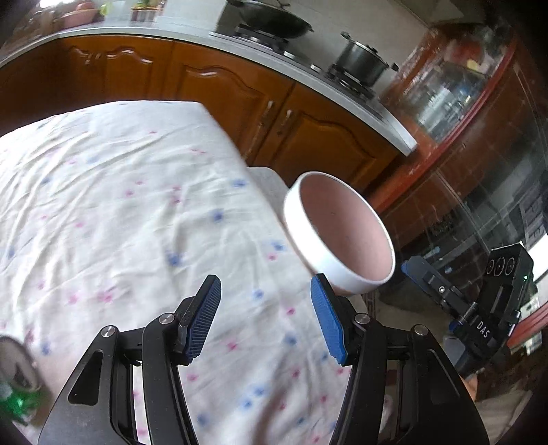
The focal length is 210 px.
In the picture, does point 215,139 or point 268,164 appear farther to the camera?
point 268,164

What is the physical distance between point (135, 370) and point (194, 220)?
0.529 feet

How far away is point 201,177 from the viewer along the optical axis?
0.257 metres

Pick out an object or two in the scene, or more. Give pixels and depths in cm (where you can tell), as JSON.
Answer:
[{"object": "glass-fronted cabinet", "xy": [480, 154]}, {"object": "flowered tablecloth", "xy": [120, 212], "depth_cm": 18.5}]

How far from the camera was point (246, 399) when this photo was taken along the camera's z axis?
0.439ft

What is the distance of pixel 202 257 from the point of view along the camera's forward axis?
0.200m

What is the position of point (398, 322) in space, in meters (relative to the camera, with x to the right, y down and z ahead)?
(0.963, 0.701, 1.175)

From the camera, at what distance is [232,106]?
666 mm

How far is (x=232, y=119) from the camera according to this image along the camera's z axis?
0.704 meters

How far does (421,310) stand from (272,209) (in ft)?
5.816

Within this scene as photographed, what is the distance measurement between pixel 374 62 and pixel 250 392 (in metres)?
1.039

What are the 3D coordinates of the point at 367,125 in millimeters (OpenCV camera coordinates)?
(357, -343, 610)

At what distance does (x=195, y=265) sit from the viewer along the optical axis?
19.1 cm

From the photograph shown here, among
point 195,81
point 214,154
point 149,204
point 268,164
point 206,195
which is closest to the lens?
point 149,204

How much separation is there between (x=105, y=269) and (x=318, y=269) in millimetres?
227

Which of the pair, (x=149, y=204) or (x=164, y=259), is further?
(x=149, y=204)

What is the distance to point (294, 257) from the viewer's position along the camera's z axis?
245mm

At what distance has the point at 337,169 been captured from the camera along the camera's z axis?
77.8 cm
